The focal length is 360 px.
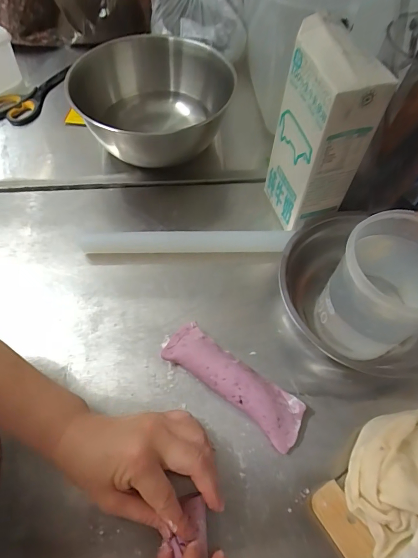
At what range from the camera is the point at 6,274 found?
432 mm

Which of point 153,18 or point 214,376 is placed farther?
point 153,18

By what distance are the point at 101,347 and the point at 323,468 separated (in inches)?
9.89

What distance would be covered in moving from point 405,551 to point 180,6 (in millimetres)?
724

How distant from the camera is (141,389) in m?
0.362

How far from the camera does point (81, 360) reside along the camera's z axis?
375 millimetres

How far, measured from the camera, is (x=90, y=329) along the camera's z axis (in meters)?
0.393

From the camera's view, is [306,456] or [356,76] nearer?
[356,76]

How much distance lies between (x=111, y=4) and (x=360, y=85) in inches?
21.37

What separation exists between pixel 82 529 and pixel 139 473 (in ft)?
0.365

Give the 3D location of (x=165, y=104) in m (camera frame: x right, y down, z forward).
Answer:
(-0.068, -0.268, 0.550)

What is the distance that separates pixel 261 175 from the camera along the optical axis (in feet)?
1.648

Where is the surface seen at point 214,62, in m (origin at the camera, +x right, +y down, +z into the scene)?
(0.007, -0.294, 0.489)

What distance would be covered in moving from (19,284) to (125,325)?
0.142 meters

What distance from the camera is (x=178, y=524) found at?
27.2 cm

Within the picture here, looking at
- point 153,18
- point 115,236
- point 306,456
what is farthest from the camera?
point 153,18

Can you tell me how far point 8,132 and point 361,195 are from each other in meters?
0.537

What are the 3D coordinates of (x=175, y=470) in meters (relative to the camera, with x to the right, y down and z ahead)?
(-0.027, 0.152, 0.279)

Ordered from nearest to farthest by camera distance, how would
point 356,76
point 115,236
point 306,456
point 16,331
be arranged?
point 356,76, point 306,456, point 16,331, point 115,236

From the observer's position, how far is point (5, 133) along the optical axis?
22.13 inches

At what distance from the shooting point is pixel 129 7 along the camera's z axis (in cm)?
63.0

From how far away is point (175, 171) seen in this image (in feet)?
1.641

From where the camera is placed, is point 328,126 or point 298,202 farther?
point 298,202
